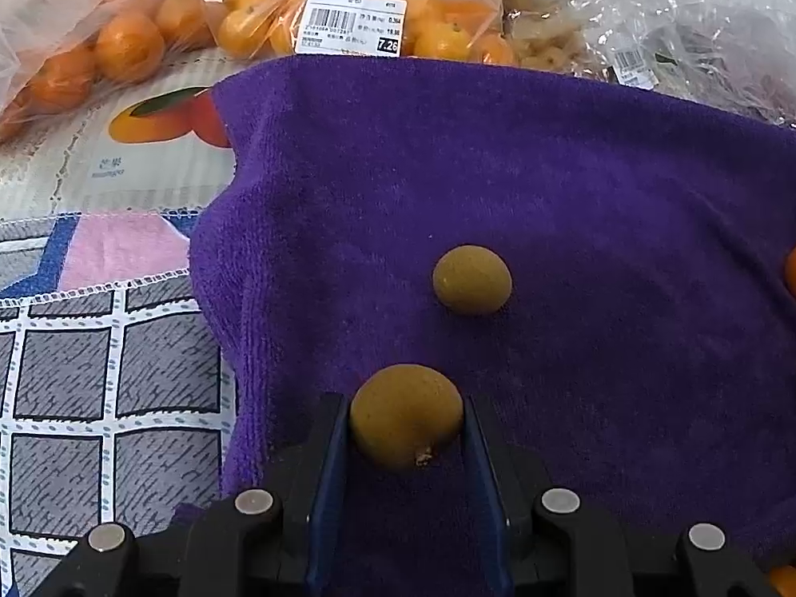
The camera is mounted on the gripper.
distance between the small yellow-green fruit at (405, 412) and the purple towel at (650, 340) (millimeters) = 116
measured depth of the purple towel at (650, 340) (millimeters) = 171
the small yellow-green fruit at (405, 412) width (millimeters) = 25
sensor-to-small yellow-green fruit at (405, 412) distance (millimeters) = 104
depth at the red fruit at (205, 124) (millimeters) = 209
